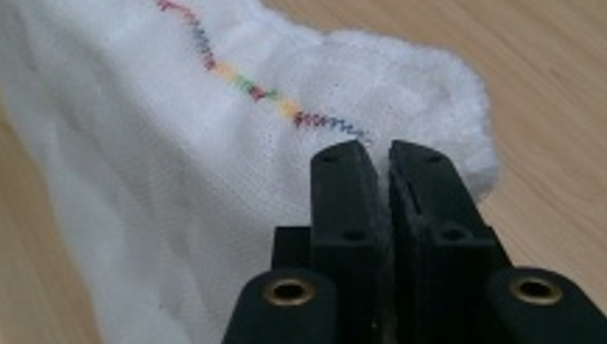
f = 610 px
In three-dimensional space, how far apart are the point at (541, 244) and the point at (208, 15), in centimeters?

About 19.6 cm, straight-line.

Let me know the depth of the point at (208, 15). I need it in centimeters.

It's about 18.0 cm away.

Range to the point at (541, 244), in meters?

0.288 m, roughly.

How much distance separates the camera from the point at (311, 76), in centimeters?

The camera is 16.2 cm from the point at (311, 76).

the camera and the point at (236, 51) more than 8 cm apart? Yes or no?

Yes.

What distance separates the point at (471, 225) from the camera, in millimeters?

80 mm from the camera.

